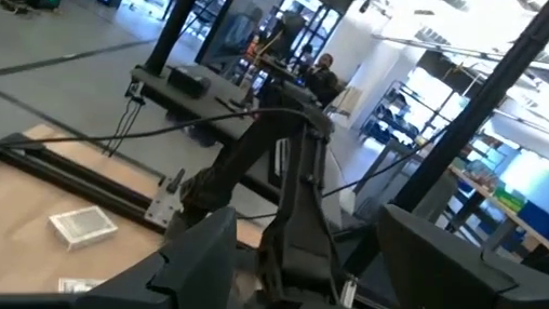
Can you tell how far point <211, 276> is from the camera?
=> Estimated at 0.078 meters.
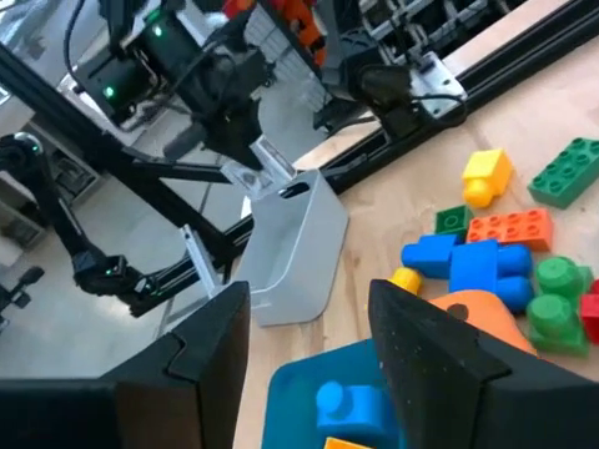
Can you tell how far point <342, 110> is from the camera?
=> Estimated at 2.746 meters.
